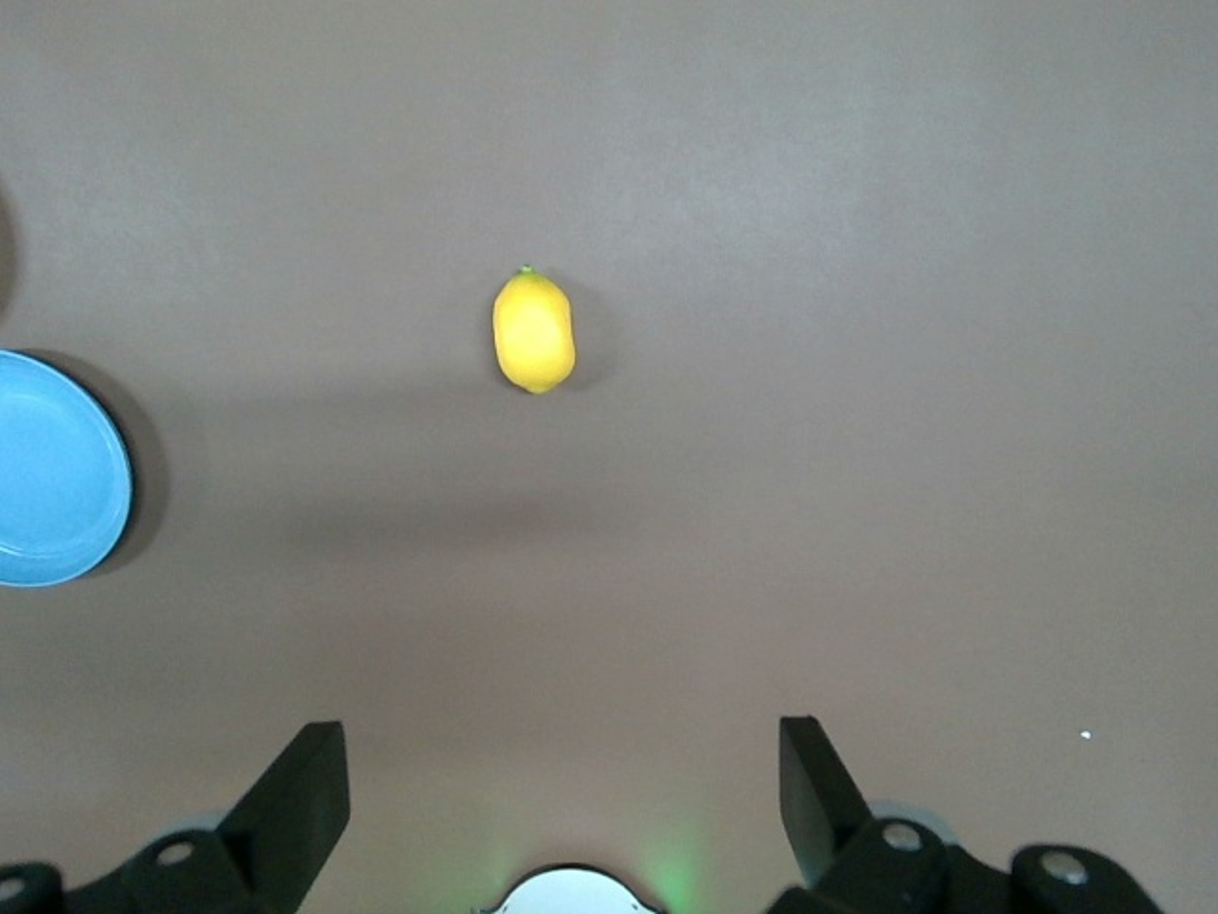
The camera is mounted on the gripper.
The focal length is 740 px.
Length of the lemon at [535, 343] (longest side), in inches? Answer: 3.6in
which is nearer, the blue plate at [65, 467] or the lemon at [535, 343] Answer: the lemon
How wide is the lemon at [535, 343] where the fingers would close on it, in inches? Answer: 2.0in
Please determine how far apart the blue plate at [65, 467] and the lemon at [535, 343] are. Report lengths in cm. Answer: 41.7cm
